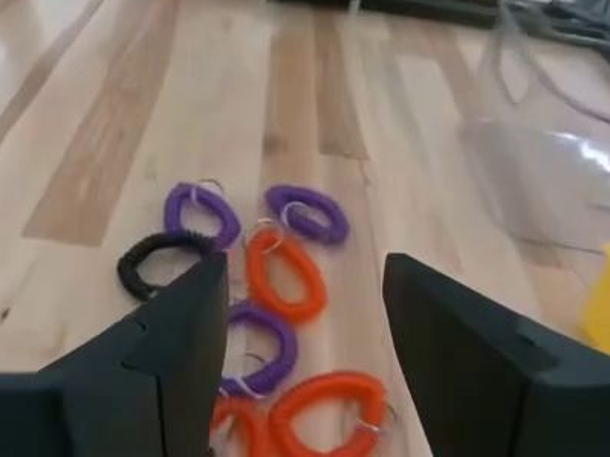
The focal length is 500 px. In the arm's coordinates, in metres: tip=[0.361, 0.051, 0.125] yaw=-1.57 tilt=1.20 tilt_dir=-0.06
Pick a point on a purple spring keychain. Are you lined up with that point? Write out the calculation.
Purple spring keychain: pixel (260, 382)
Spot straight below the gripper: below the picture
Gap right in the picture ≈ 0.013 m
Gap up in the picture ≈ 0.043 m
Picture right, in the arm's axes = (cos(yaw), sin(yaw)) = (cos(-1.57), sin(-1.57)) = (0.001, -1.000)
Picture up, in the arm's axes = (-sin(yaw), cos(yaw)) = (1.000, 0.001)
Move = gap right * picture right + gap up * picture up = 0.013 * (0.001, -1.000) + 0.043 * (1.000, 0.001) = (0.043, -0.013) m
New position = tip + move = (0.361, 0.051) + (0.043, -0.013) = (0.404, 0.038) m
Distance to move = sqrt(0.043^2 + (-0.013)^2) = 0.045 m
Lined up (within 0.02 m)? 0.045 >= 0.02, so no
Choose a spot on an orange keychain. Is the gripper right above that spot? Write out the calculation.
Orange keychain: pixel (269, 242)
Spot straight below the gripper: below the picture
Gap right in the picture ≈ 0.018 m
Gap up in the picture ≈ 0.132 m
Picture right, in the arm's axes = (cos(yaw), sin(yaw)) = (cos(-1.57), sin(-1.57)) = (0.001, -1.000)
Picture up, in the arm's axes = (-sin(yaw), cos(yaw)) = (1.000, 0.001)
Move = gap right * picture right + gap up * picture up = 0.018 * (0.001, -1.000) + 0.132 * (1.000, 0.001) = (0.132, -0.018) m
New position = tip + move = (0.361, 0.051) + (0.132, -0.018) = (0.493, 0.033) m
Distance to move = sqrt(0.132^2 + (-0.018)^2) = 0.133 m
Lined up (within 0.02 m)? 0.133 >= 0.02, so no
